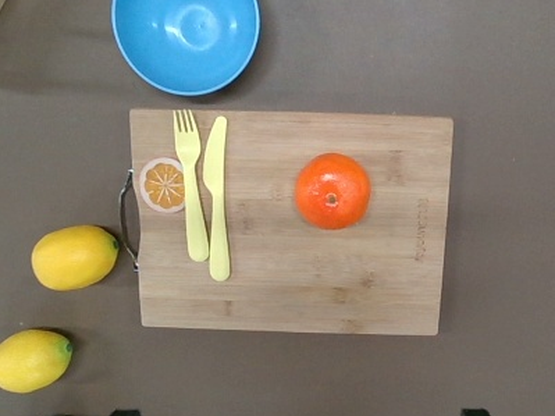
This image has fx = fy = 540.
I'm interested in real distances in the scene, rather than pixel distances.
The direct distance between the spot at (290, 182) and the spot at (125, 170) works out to 17 cm.
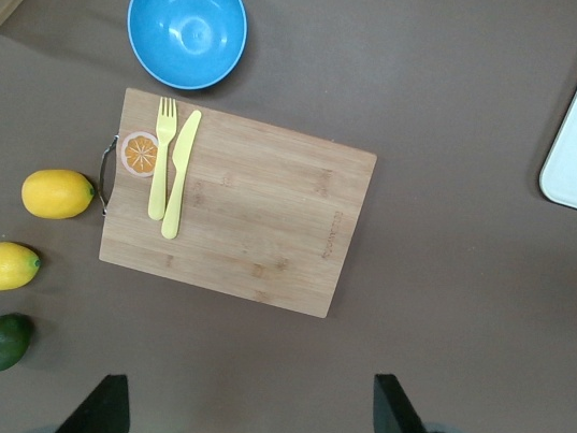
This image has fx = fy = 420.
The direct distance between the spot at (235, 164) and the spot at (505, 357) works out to 48 cm.
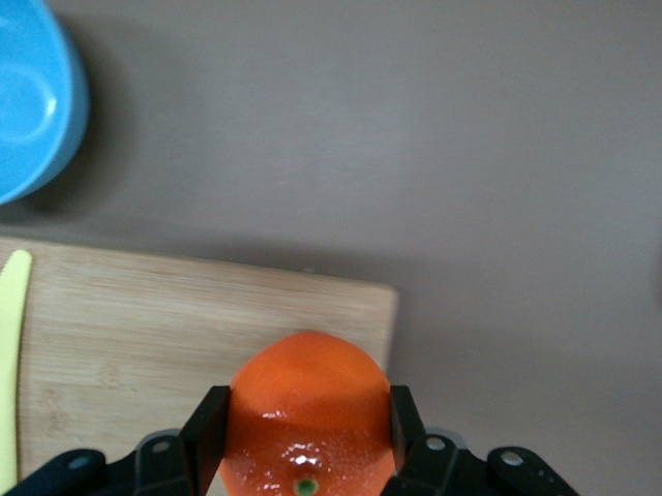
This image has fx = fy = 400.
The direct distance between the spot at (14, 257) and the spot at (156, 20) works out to 17 cm.
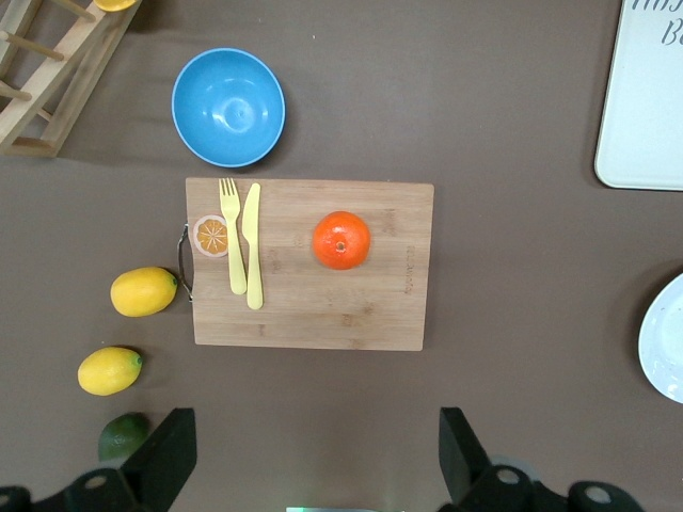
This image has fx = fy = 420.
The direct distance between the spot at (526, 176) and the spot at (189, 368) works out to 55 cm.
